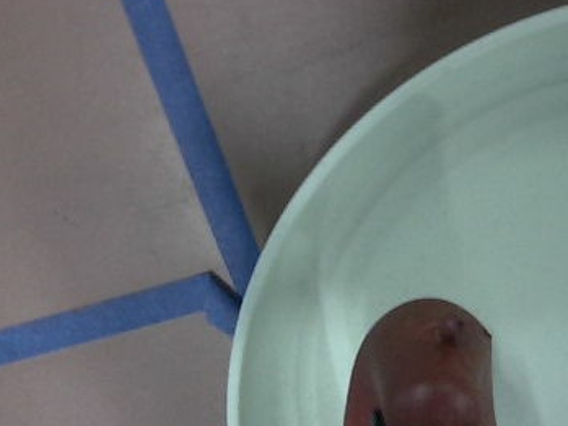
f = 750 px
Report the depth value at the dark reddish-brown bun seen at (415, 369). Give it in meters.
approximately 0.147 meters
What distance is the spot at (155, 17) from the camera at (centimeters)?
approximately 18.9 centimeters
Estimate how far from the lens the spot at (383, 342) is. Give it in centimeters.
approximately 16.4 centimeters
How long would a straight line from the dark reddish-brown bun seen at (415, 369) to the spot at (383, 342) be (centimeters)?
approximately 1.8 centimeters
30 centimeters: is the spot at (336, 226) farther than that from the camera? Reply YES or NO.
NO
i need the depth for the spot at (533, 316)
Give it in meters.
approximately 0.195 meters
